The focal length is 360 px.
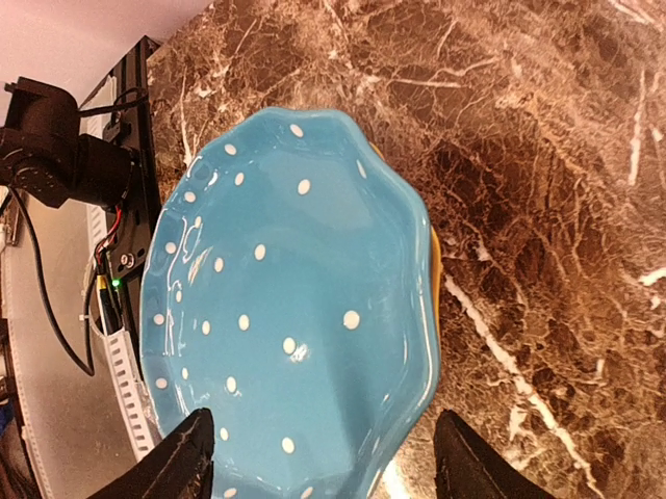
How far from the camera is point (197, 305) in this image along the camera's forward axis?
192 millimetres

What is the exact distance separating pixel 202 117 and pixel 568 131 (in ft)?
0.931

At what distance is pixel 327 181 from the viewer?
14.0 centimetres

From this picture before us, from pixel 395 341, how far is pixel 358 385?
24 millimetres

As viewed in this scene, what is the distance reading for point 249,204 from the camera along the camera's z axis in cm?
17.1

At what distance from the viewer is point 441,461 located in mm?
85

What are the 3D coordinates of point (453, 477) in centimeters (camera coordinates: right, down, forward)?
(3.5, 6.0, 7.7)

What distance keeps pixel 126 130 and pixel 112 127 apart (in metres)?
0.032

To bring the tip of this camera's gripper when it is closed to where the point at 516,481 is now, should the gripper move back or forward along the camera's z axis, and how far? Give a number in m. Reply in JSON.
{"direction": "back", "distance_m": 0.039}

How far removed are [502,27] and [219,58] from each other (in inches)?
9.72

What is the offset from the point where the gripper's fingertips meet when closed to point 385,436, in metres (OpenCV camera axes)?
(0.019, 0.006, 0.006)

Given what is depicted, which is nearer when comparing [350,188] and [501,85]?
[350,188]

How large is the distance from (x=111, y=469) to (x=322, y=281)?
362 millimetres

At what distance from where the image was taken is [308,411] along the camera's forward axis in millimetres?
137

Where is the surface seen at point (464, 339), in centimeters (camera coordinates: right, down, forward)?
(7.7, 4.9, 18.1)

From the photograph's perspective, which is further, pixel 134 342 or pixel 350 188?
pixel 134 342

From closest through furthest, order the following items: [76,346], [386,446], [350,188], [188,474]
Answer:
[188,474]
[386,446]
[350,188]
[76,346]

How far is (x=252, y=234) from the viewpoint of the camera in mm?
169

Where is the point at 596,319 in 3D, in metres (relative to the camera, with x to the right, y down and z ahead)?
(0.147, 0.037, 0.150)

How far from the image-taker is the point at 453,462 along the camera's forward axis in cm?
7.7

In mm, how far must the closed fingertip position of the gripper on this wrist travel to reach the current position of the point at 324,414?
40

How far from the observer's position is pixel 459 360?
180mm

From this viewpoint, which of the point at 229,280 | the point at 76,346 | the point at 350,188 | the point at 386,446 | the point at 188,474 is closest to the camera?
the point at 188,474

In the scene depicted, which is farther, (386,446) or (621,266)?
(621,266)

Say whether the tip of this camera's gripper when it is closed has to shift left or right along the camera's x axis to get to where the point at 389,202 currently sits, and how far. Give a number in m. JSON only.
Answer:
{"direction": "right", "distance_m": 0.022}

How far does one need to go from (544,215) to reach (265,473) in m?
0.196

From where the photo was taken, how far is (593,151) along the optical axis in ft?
0.522
